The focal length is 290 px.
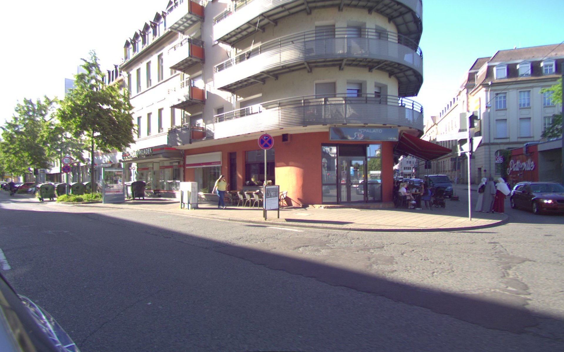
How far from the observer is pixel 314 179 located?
1449cm

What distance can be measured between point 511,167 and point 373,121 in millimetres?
37446

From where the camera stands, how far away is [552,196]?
1269 centimetres

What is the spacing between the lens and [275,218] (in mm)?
12169

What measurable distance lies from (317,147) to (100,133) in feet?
56.8

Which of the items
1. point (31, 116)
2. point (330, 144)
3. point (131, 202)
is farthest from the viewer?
point (31, 116)

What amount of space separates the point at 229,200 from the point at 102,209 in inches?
335

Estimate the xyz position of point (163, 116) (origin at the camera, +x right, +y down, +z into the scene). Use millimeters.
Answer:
(-9948, -4972, 25466)

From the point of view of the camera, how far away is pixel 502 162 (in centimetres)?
4069

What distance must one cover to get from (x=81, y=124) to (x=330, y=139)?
19165mm

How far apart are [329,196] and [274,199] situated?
7.00 meters

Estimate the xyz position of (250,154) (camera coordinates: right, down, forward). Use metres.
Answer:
(-1.63, -1.22, 17.51)

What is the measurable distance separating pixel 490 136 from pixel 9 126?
7393 cm

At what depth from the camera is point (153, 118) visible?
86.9 feet

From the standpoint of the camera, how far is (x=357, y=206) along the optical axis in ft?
48.6

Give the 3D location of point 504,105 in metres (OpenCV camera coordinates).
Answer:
(39.08, -11.72, 50.50)

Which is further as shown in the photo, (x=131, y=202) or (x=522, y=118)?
(x=522, y=118)

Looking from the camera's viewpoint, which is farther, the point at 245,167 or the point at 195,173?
the point at 195,173

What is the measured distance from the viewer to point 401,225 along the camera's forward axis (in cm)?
996

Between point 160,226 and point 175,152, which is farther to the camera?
point 175,152

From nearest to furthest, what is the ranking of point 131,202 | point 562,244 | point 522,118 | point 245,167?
point 562,244, point 245,167, point 131,202, point 522,118

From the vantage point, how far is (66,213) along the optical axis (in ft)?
56.2

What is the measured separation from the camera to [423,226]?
964 cm
